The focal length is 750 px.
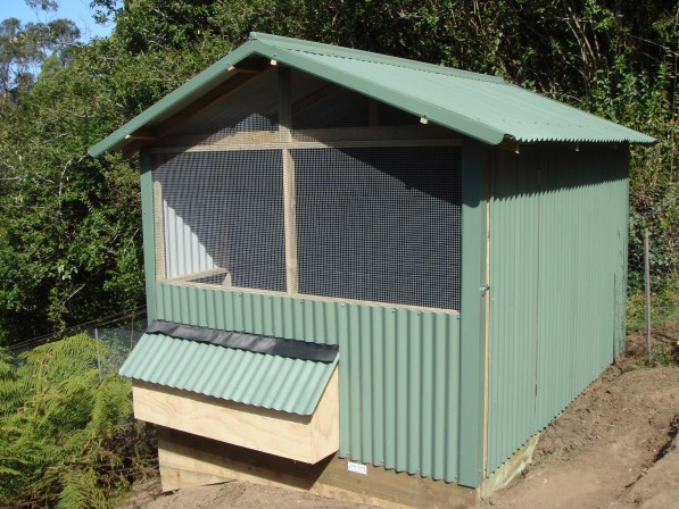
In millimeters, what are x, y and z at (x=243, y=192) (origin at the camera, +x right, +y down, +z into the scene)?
(-766, -497, 6028)

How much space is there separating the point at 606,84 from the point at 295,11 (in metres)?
6.01

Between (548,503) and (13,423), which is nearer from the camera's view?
(548,503)

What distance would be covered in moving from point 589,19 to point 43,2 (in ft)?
133

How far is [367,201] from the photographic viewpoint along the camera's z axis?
212 inches

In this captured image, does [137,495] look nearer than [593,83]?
Yes

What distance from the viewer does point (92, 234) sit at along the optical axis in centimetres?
1257

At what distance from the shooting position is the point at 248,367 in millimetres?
5891

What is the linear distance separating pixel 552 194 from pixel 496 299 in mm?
1450

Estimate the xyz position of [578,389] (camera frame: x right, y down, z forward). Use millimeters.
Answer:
(2293, 1294, 7217)

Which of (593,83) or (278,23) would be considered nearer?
(593,83)

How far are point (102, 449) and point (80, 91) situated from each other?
9401mm

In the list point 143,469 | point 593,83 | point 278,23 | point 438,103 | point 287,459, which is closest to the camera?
point 438,103

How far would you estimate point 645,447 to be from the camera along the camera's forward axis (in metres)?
6.24

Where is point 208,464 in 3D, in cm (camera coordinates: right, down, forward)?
(-113, 182, 651)

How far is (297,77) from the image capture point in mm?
5676

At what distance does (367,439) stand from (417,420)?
1.56ft

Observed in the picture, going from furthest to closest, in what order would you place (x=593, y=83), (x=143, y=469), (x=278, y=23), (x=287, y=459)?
(x=278, y=23)
(x=593, y=83)
(x=143, y=469)
(x=287, y=459)

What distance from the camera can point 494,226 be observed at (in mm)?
5085

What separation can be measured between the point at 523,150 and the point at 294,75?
5.97 feet

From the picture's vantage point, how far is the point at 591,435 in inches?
255

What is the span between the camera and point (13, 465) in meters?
6.54

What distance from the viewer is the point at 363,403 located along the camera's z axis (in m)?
5.57
